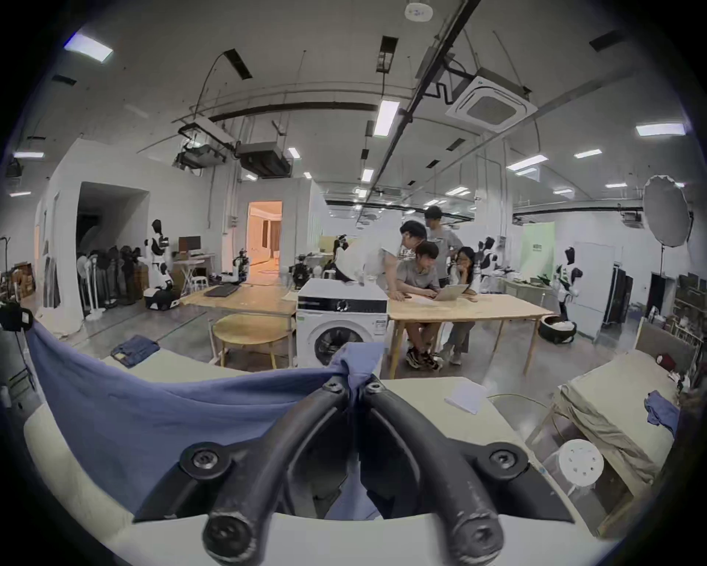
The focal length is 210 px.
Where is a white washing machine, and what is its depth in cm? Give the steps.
Location: (337, 313)
Endpoints: (296, 322), (386, 323)
Apparent size = sqrt((386 - 296)**2 + (323 - 322)**2) = 90 px
Real size ~ 57.9 cm
Depth = focal length * real size / apparent size = 210 * 57.9 / 90 = 135.1 cm
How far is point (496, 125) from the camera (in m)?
2.103
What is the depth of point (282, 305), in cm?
139.7
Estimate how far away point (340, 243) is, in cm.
632.7
